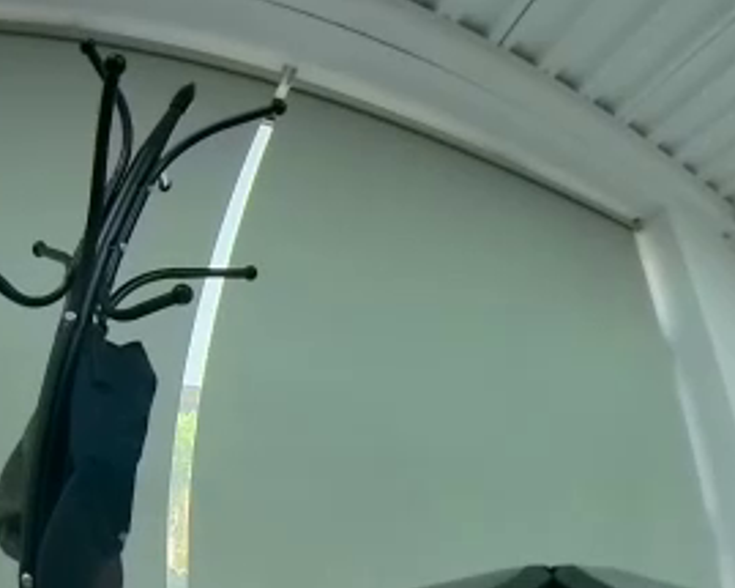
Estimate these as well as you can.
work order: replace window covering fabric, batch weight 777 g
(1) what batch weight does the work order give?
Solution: the work order gives a batch weight of 777 g.
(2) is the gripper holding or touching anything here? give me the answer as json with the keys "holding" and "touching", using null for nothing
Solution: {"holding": null, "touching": null}
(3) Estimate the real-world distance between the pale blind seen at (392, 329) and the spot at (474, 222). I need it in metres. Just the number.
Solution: 0.56
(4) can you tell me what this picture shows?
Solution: a dark coat stand with something dark hanging on it stands in front of pale grey-green blinds, with a bright gap between them and a ribbed white ceiling above.
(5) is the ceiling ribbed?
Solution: yes, it has ridges
